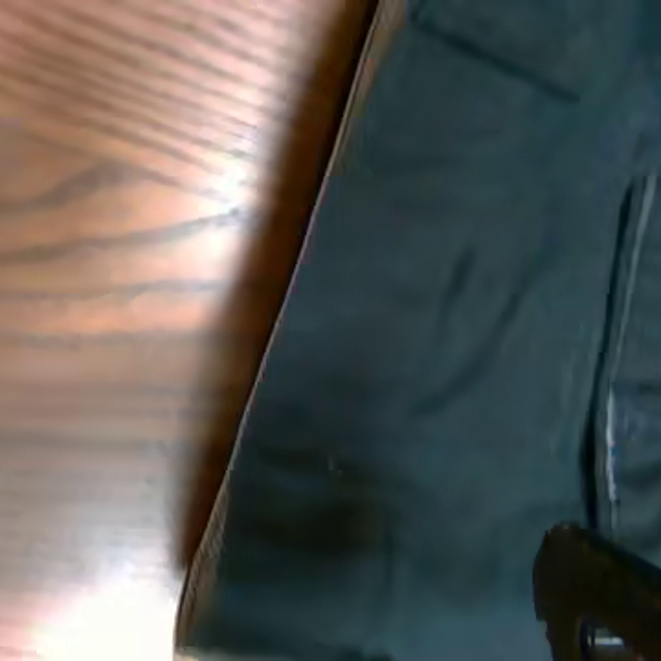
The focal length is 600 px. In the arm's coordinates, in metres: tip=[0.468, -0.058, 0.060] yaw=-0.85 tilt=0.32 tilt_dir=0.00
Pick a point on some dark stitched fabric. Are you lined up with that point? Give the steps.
Dark stitched fabric: at (557, 358)
Where the gripper would land: (204, 406)
Offset right in the image ≈ 0.105 m
Offset up in the image ≈ 0.009 m
Image right, in the arm's axes = (cos(yaw), sin(yaw)) = (cos(-0.85), sin(-0.85)) = (0.660, -0.751)
Image up, in the arm's axes = (-sin(yaw), cos(yaw)) = (0.751, 0.660)
Move = offset right × image right + offset up × image up = 0.105 × (0.660, -0.751) + 0.009 × (0.751, 0.660) = (0.076, -0.073) m
New position = tip + move = (0.468, -0.058) + (0.076, -0.073) = (0.544, -0.131) m
Length of the move = √(0.076² + (-0.073)²) = 0.105 m
Lined up (within 0.02 m)? 0.105 ≥ 0.02, so no
